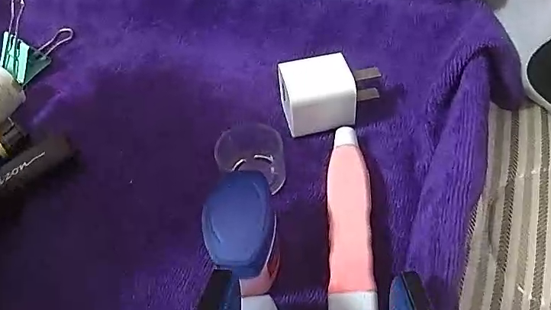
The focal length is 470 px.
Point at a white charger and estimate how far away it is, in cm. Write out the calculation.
Position in the image: (320, 91)
Edge pixels: (324, 55), (338, 127)
Size in the image = sqrt((338 - 324)^2 + (127 - 55)^2) = 73 px
Actual size: about 3.2 cm
Distance = focal length * actual size / size in the image = 470 * 3.2 / 73 = 20.6 cm
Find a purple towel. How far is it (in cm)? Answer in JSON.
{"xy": [66, 294], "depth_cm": 16.2}
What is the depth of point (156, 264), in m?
0.171
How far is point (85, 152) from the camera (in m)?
0.208
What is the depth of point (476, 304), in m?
0.160
